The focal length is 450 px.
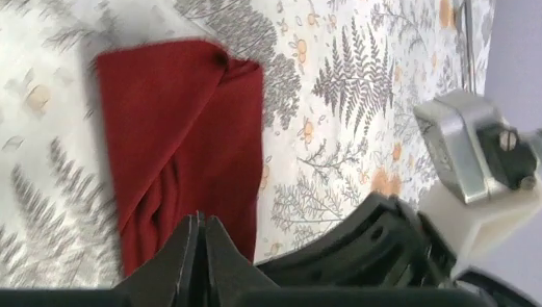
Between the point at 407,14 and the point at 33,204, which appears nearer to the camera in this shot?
the point at 33,204

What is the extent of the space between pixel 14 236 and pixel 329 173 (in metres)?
0.26

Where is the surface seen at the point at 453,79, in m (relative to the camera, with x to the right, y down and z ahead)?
(0.240, -0.098, 0.638)

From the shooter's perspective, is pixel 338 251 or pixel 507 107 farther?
pixel 507 107

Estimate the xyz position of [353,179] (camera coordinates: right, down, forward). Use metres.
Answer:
(0.072, 0.023, 0.413)

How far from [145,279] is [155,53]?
132mm

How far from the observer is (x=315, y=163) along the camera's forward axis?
35.7cm

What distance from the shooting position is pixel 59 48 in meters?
0.18

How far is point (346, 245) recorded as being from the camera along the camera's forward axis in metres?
0.21

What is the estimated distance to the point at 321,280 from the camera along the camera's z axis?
0.20m

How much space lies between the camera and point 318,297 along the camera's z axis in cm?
3.5

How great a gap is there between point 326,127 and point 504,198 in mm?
188

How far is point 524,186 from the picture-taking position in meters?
0.19

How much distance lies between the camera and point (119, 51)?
189mm

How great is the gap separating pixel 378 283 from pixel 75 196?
0.442 feet

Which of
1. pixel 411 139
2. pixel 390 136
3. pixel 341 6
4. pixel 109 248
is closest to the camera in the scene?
pixel 109 248

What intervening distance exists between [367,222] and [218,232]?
110mm

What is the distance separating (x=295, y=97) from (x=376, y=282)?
6.55 inches

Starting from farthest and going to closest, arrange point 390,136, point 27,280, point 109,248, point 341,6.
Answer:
point 390,136, point 341,6, point 109,248, point 27,280

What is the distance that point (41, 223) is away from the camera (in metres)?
0.17

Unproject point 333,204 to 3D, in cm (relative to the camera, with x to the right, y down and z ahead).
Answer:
(5.1, 4.3, 38.7)

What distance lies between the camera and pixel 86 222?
193 mm

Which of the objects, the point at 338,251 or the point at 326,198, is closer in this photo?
the point at 338,251
